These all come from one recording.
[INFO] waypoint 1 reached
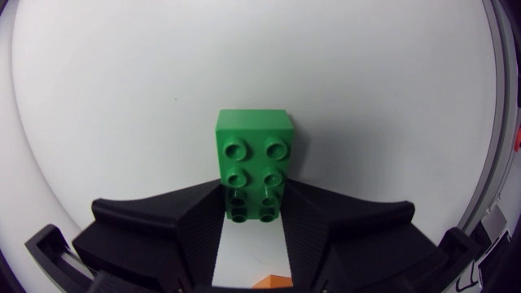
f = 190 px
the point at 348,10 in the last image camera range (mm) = 67
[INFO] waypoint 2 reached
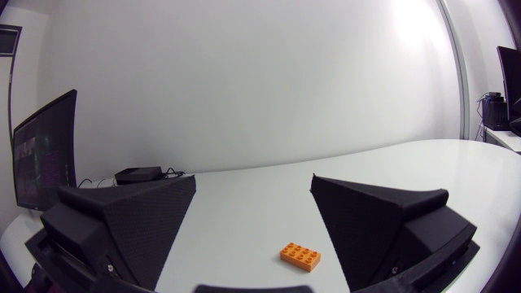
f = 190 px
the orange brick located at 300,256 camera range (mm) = 241
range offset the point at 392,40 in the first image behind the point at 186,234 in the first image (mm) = 25
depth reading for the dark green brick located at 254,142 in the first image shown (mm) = 77
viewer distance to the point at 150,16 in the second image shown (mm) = 711
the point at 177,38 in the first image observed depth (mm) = 84
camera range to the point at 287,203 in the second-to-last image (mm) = 85
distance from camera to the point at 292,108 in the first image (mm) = 93
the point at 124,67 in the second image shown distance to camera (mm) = 764
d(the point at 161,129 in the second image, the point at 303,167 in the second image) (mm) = 661
